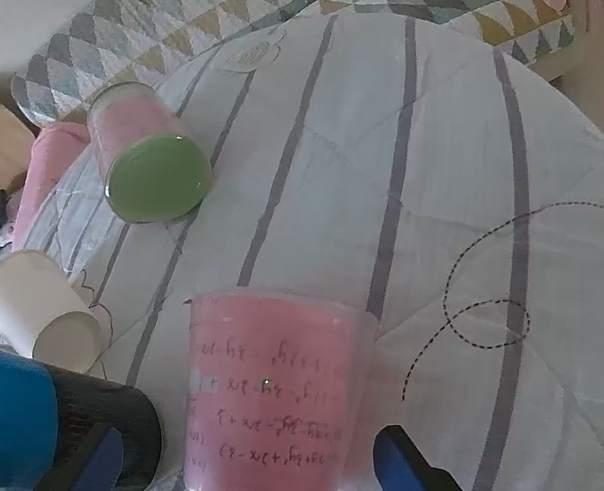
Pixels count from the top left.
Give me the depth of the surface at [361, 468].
0.124 m
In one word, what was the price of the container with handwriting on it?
Unknown
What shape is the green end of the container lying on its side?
Round, like a disc
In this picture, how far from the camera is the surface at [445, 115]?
0.193 m
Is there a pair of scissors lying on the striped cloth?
No, there is no pair of scissors on the striped cloth.
